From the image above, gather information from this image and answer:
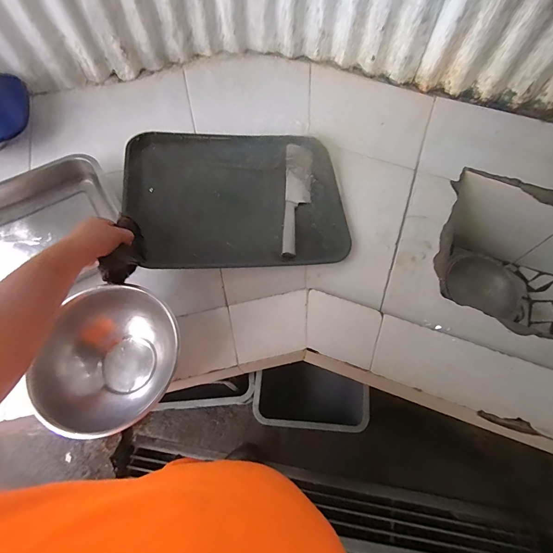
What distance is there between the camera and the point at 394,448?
52.01 inches

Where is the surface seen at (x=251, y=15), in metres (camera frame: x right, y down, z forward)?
(-0.067, -0.697, 0.894)

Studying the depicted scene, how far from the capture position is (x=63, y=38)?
81.8 cm

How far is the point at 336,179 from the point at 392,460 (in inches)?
44.51

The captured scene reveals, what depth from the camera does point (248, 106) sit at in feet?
3.018

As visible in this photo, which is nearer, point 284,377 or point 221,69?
point 221,69

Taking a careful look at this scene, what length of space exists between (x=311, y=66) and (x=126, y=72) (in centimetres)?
51.6

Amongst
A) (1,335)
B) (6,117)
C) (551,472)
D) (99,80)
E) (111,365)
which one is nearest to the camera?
(1,335)

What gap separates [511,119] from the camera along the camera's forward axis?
34.11 inches

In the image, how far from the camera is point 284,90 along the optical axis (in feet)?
3.039

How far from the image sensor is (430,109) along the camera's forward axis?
904 mm

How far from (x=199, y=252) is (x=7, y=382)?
0.355 meters

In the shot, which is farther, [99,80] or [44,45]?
[99,80]

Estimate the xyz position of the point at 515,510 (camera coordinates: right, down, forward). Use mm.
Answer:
(965, 945, 1353)

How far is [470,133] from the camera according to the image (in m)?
0.862

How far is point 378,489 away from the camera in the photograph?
1300 mm

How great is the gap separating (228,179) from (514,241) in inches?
32.13

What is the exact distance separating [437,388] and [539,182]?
57.8cm

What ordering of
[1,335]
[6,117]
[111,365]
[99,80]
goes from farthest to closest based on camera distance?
[99,80] → [6,117] → [111,365] → [1,335]

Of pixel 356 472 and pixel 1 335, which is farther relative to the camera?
pixel 356 472

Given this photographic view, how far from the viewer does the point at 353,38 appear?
0.882m

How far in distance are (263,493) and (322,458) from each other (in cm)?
110.2

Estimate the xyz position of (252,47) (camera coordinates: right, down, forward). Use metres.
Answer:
(-0.070, -0.660, 0.965)
